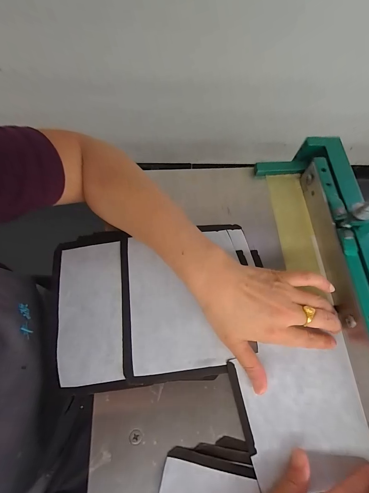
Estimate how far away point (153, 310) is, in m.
0.276
